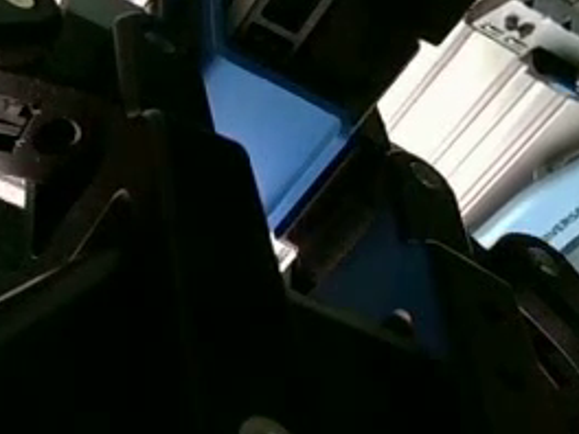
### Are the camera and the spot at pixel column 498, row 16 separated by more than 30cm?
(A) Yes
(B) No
(A)

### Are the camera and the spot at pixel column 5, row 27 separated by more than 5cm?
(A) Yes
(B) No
(A)

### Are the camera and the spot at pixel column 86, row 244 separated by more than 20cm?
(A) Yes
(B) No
(B)

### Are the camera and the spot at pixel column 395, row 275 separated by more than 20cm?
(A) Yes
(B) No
(B)

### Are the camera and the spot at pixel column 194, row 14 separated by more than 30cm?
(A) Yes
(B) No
(B)

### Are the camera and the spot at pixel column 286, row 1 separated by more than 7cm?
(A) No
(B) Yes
(B)

